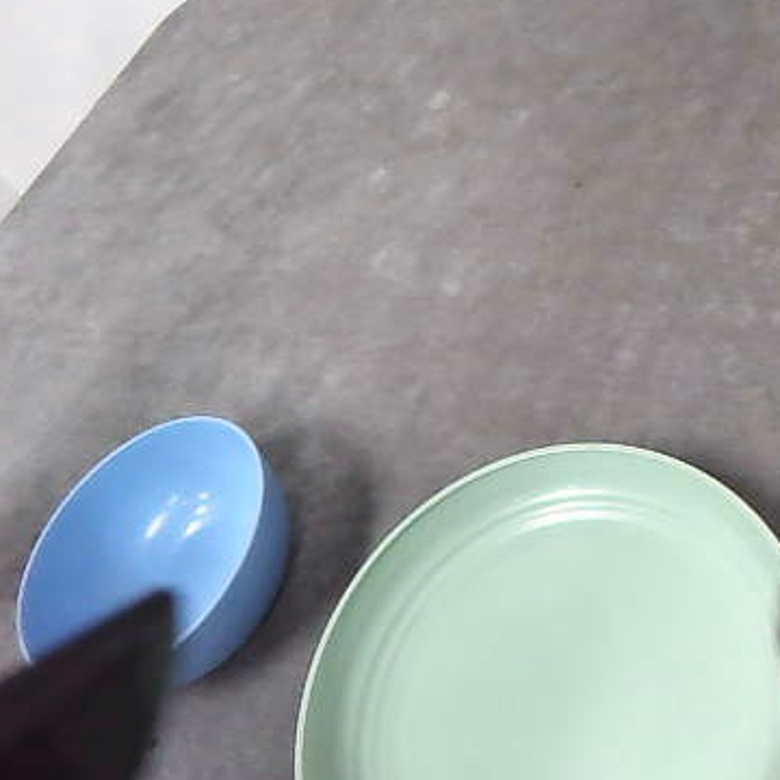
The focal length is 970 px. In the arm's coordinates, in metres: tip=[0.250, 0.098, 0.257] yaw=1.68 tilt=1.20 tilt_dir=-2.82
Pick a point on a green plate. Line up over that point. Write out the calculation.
Green plate: pixel (553, 709)
Spot straight below the gripper: below the image
Error right in the image: about -0.086 m
Error up in the image: about 0.099 m
Image right, in the arm's axes = (cos(yaw), sin(yaw)) = (cos(1.68), sin(1.68)) = (-0.109, 0.994)
Image up, in the arm's axes = (-sin(yaw), cos(yaw)) = (-0.994, -0.109)
Move = error right * image right + error up * image up = -0.086 * (-0.109, 0.994) + 0.099 * (-0.994, -0.109) = (-0.089, -0.096) m
Goal = tip + move = (0.250, 0.098) + (-0.089, -0.096) = (0.161, 0.002) m
Distance to move = sqrt((-0.089)^2 + (-0.096)^2) = 0.131 m
Lined up already (within 0.02 m)? 0.131 >= 0.02, so no
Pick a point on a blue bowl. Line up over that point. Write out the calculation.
Blue bowl: pixel (183, 512)
Spot straight below the gripper: below the image
Error right in the image: about -0.274 m
Error up in the image: about 0.234 m
Image right, in the arm's axes = (cos(yaw), sin(yaw)) = (cos(1.68), sin(1.68)) = (-0.109, 0.994)
Image up, in the arm's axes = (-sin(yaw), cos(yaw)) = (-0.994, -0.109)
Move = error right * image right + error up * image up = -0.274 * (-0.109, 0.994) + 0.234 * (-0.994, -0.109) = (-0.203, -0.298) m
Goal = tip + move = (0.250, 0.098) + (-0.203, -0.298) = (0.047, -0.200) m
Distance to move = sqrt((-0.203)^2 + (-0.298)^2) = 0.361 m
Lined up already (within 0.02 m)? 0.361 >= 0.02, so no
